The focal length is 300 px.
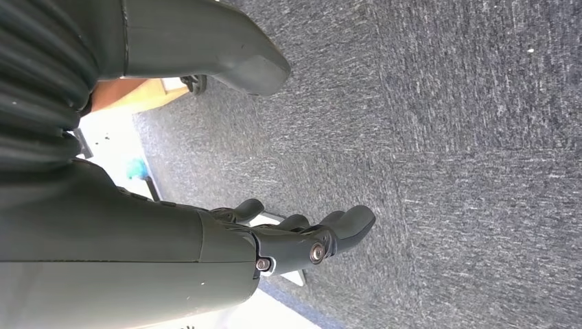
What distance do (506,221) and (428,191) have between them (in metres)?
0.15

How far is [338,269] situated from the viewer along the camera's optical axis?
104.6 centimetres

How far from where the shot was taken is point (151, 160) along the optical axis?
2634 millimetres

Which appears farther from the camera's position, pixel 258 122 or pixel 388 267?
pixel 258 122

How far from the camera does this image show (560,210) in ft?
1.60

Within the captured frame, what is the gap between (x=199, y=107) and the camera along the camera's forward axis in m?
1.43

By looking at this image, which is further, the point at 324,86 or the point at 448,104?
the point at 324,86

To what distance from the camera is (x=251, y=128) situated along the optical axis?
113.5cm

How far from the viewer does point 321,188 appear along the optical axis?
0.95 m

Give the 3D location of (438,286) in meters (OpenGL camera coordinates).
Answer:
(0.375, -0.298, -0.737)

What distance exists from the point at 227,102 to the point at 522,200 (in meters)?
1.01

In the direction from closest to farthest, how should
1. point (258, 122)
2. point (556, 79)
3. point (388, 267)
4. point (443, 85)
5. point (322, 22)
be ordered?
point (556, 79)
point (443, 85)
point (322, 22)
point (388, 267)
point (258, 122)

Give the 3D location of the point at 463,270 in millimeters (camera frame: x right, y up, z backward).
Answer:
(397, -233, -669)

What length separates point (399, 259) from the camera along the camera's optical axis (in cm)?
80.4

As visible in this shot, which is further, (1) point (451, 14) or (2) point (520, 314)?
(2) point (520, 314)

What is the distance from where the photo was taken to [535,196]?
1.662ft

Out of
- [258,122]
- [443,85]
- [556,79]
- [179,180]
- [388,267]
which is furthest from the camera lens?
[179,180]

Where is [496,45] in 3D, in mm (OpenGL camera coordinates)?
(331, 197, -468)

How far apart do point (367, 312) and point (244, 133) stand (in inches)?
31.48

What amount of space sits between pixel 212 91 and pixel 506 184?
1.09 m

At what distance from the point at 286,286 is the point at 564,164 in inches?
47.81

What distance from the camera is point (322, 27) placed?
70.7 cm

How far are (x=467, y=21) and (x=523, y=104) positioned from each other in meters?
0.16
